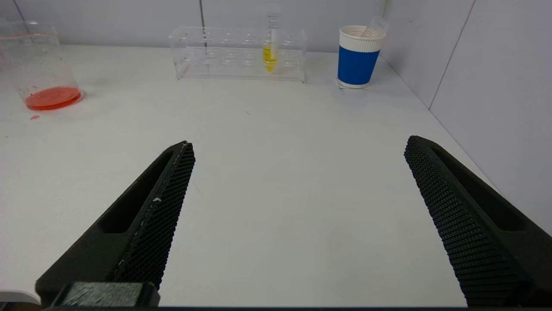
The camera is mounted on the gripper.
Query: Please estimate the real-world length of the blue paper cup, taking its longest visible dimension.
Result: about 11.1 cm
Query: teleop here, will the blue paper cup fit between the pads at 16 cm open?
Result: yes
Query: Estimate how far from the lens the blue paper cup is.
Result: about 45.3 cm
